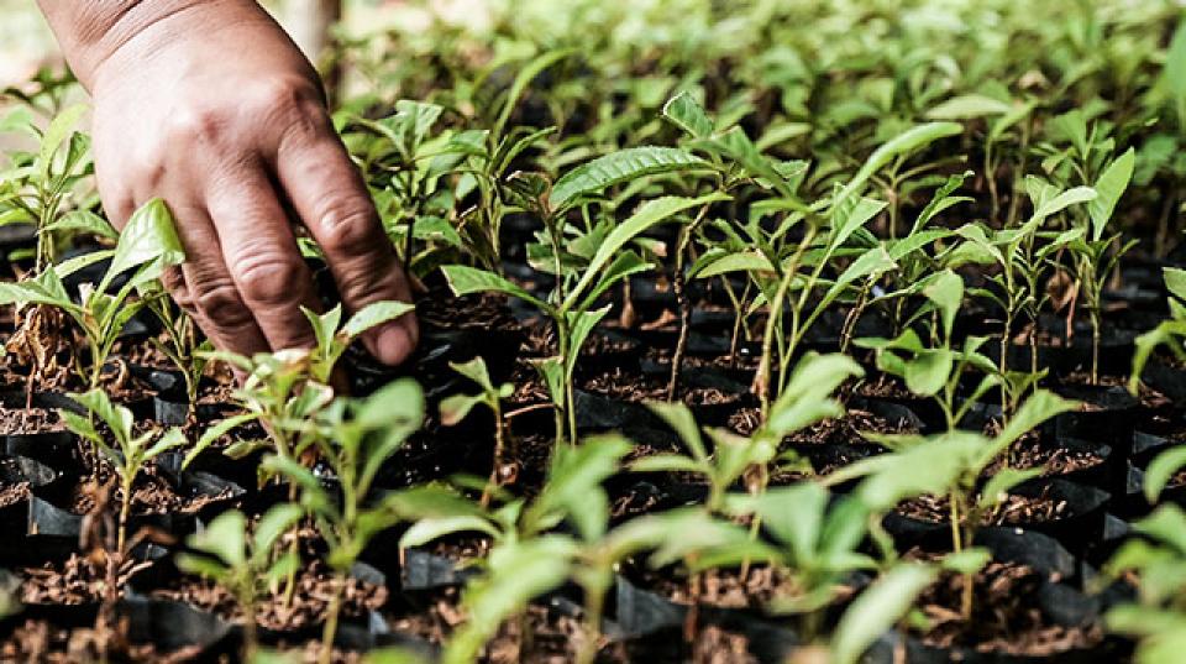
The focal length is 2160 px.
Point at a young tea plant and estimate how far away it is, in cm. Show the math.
Pixel: (593, 275)
Edge pixels: (556, 438), (643, 148)
Size in the image = sqrt((643 - 556)^2 + (438 - 148)^2) = 303 px
Actual size: about 9.6 cm
Depth = focal length * actual size / size in the image = 2160 * 9.6 / 303 = 68.4 cm
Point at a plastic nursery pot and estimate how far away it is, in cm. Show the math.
Pixel: (1060, 527)
Edge pixels: (890, 532), (1105, 507)
Size in the image = sqrt((1105 - 890)^2 + (532 - 507)^2) = 216 px
Actual size: about 6.8 cm
Depth = focal length * actual size / size in the image = 2160 * 6.8 / 216 = 68.0 cm
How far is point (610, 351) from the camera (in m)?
0.829
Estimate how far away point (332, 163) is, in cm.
68.6
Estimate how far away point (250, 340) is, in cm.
69.4
